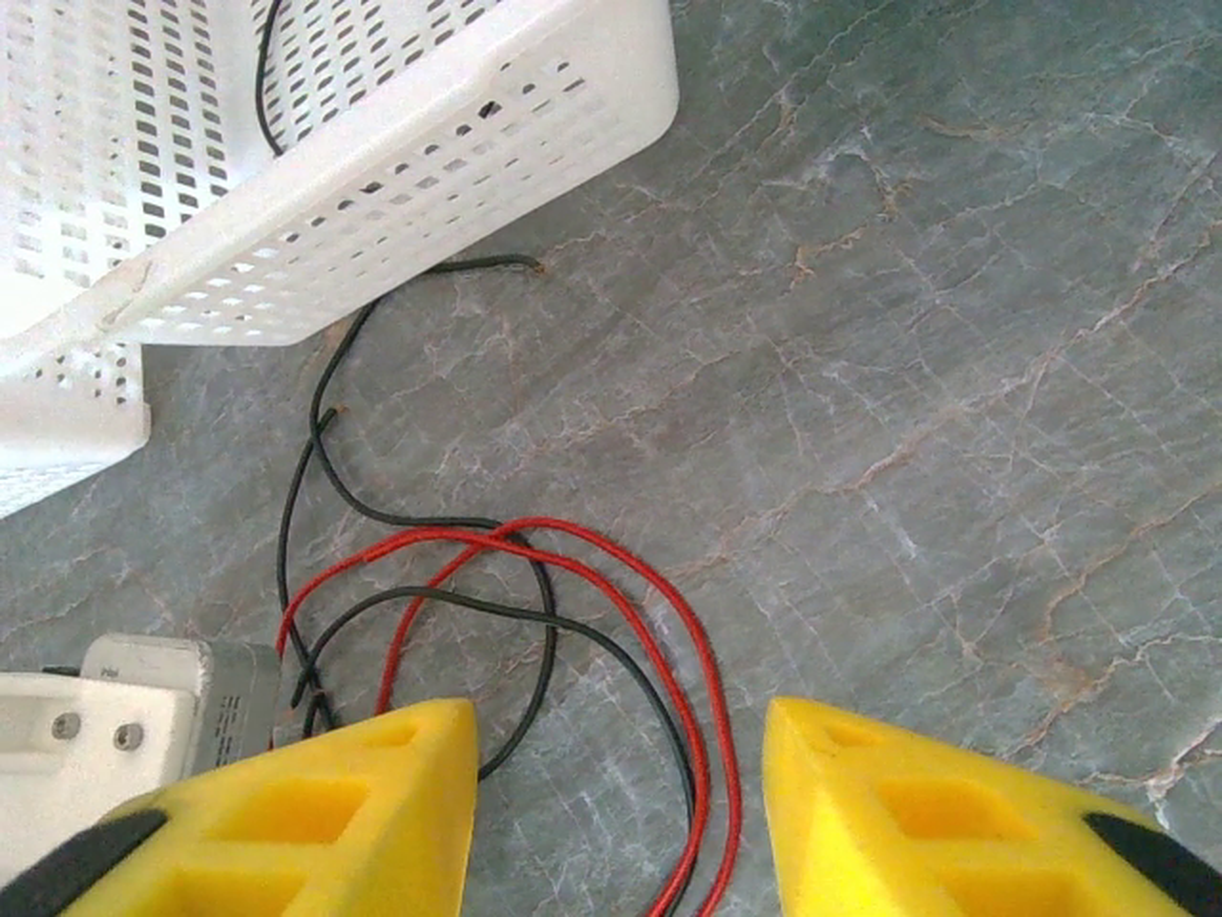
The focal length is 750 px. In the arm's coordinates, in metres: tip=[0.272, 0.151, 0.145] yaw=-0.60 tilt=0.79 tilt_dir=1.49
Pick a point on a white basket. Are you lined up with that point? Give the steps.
White basket: at (430, 119)
Spot straight below the gripper: (831, 664)
Gap right in the picture ≈ -0.060 m
Gap up in the picture ≈ 0.124 m
Picture right, in the arm's axes = (cos(yaw), sin(yaw)) = (cos(-0.60), sin(-0.60)) = (0.825, -0.565)
Picture up, in the arm's axes = (-sin(yaw), cos(yaw)) = (0.565, 0.825)
Move = gap right × picture right + gap up × picture up = -0.060 × (0.825, -0.565) + 0.124 × (0.565, 0.825) = (0.021, 0.136) m
Goal = tip + move = (0.272, 0.151) + (0.021, 0.136) = (0.293, 0.287) m
Distance to move = √(0.021² + 0.136²) = 0.138 m
Lined up (within 0.02 m)? 0.138 ≥ 0.02, so no
